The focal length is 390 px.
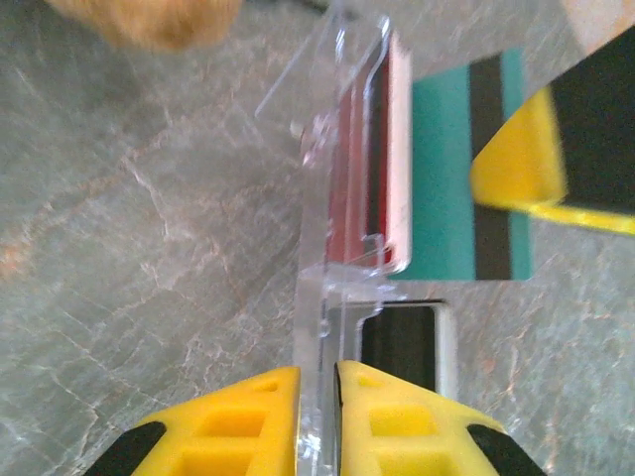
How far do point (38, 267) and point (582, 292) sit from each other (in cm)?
40.4

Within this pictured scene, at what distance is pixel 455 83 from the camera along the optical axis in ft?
0.499

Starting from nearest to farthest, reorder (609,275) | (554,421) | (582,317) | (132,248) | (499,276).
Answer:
(499,276) < (132,248) < (554,421) < (582,317) < (609,275)

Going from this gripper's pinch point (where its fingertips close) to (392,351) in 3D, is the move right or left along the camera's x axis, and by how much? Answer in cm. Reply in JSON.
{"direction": "right", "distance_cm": 2.6}

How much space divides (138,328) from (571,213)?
0.580 ft

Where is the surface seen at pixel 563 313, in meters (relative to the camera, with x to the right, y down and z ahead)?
(0.212, 0.063, 0.327)

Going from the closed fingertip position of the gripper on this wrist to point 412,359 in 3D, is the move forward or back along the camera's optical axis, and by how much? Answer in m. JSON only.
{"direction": "forward", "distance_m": 0.035}

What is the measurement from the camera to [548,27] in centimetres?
41.2

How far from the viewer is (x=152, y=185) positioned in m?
0.193

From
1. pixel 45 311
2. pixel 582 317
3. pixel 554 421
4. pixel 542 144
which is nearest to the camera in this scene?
pixel 542 144

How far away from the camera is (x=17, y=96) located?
0.567ft

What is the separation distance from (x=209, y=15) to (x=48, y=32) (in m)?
0.108

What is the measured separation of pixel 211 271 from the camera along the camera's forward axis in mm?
198

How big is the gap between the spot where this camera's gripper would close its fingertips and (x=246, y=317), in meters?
0.114

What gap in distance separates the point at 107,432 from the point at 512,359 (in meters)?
0.266

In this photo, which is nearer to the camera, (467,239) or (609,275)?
(467,239)

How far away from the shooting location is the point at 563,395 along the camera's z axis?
1.007 feet

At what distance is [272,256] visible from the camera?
215 millimetres

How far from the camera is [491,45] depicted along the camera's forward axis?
35.5cm

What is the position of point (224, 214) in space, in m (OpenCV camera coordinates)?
(-0.047, -0.013, 0.207)

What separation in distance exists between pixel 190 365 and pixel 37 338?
0.064 m

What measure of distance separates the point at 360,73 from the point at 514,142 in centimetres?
6.3

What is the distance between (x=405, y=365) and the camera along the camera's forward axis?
0.128 metres

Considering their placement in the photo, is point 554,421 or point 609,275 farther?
point 609,275

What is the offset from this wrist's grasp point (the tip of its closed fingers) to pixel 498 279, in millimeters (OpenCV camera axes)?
(62, -21, 39)

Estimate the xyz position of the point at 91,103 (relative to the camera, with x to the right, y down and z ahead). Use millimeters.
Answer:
(-107, -65, 187)

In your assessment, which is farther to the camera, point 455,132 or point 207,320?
point 207,320
